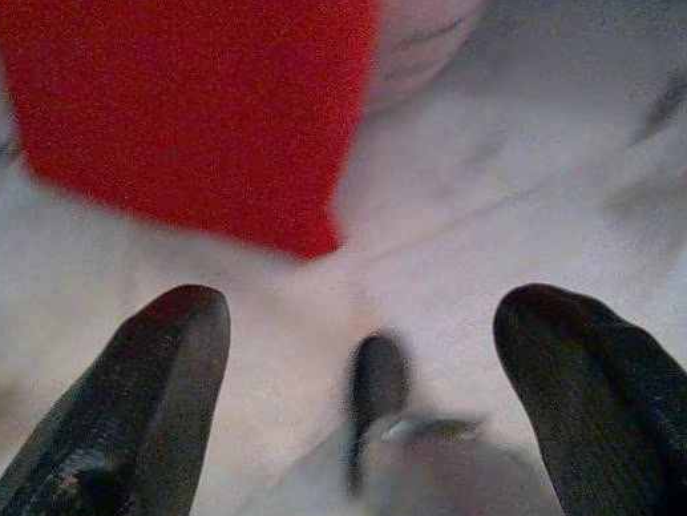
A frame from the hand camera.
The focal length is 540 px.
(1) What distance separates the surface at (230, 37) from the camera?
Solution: 0.388 m
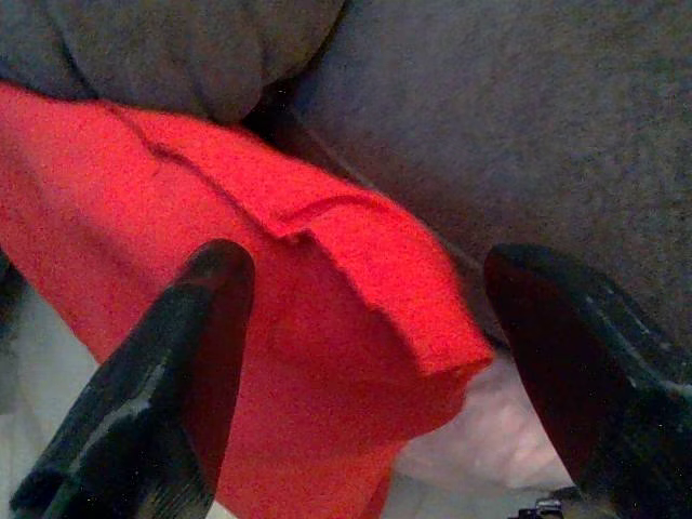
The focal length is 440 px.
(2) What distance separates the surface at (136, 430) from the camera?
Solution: 0.055 m
